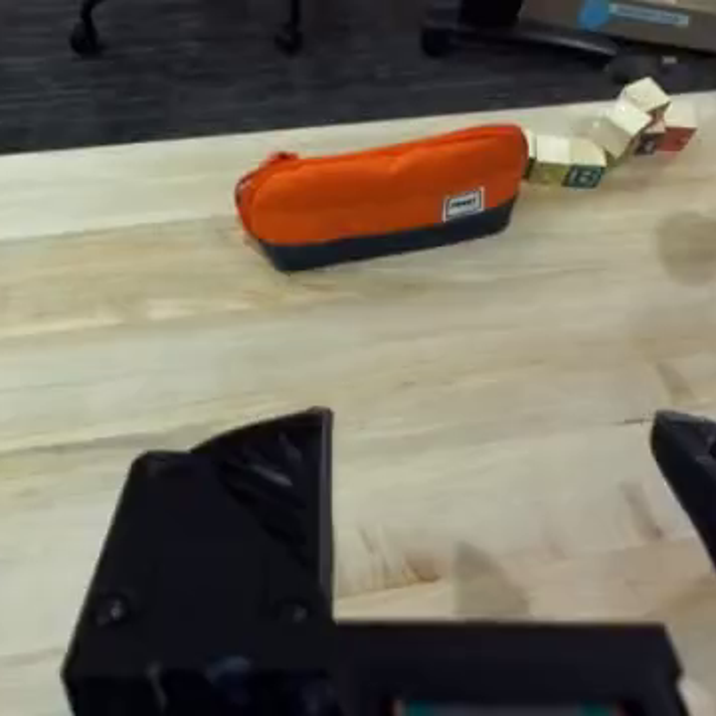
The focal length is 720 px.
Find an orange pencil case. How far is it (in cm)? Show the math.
Pixel: (414, 195)
Edge pixels: (241, 218), (520, 180)
Span in the image = sqrt((520 - 241)**2 + (218 - 180)**2) = 282 px
Real span ~ 22.7 cm
Distance from the camera = focal length * real span / span in the image = 720 * 22.7 / 282 = 58.0 cm
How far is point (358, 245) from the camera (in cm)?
58.6
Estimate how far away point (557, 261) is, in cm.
61.3
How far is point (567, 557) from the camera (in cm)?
51.1
